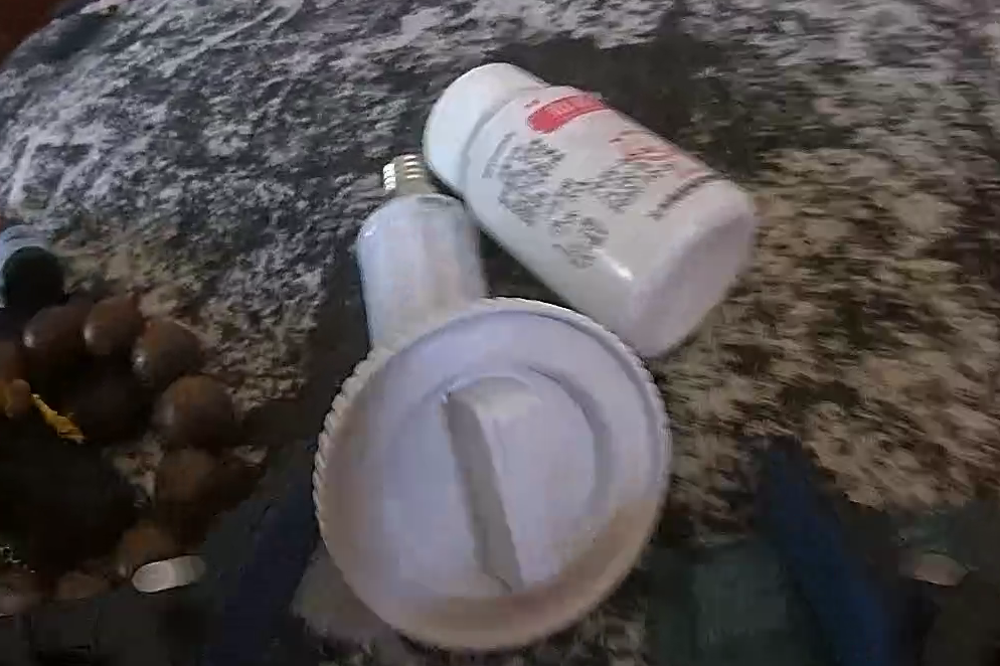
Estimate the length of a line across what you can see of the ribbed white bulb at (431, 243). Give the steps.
Physical size ~ 2.7 cm
Opposite edges: (358, 257), (477, 236)
Size in the image = sqrt((477 - 358)**2 + (257 - 236)**2) = 121 px
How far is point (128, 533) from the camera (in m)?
0.110
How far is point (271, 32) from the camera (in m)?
0.252
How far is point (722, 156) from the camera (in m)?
0.175
